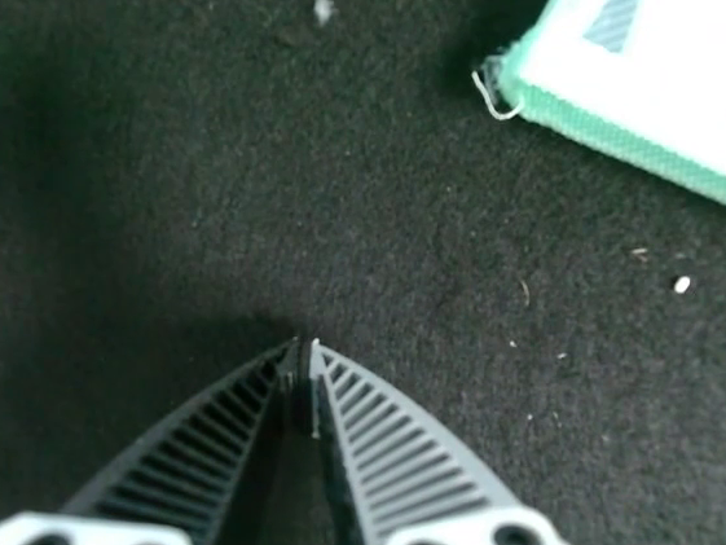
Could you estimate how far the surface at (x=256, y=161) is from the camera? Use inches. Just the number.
5.9
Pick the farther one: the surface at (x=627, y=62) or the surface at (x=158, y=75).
surface at (x=158, y=75)
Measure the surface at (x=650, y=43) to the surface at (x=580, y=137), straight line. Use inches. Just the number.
1.0
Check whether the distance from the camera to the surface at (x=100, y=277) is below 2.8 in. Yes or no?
No.
